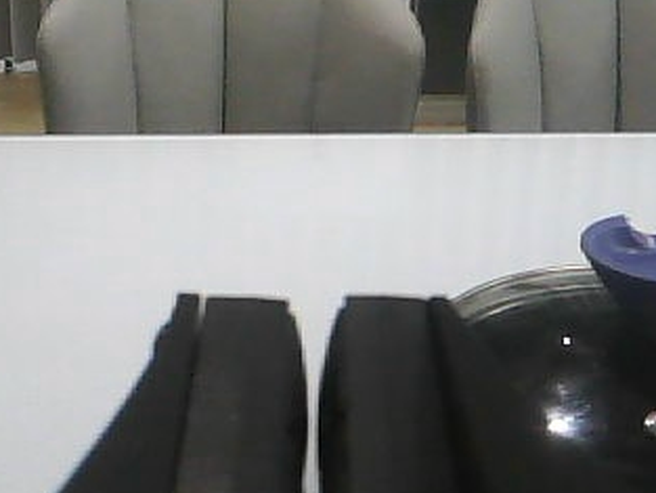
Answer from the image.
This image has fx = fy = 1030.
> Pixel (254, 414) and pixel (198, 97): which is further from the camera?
pixel (198, 97)
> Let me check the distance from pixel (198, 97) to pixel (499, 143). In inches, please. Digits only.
19.8
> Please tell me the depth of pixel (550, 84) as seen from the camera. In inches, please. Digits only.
50.9
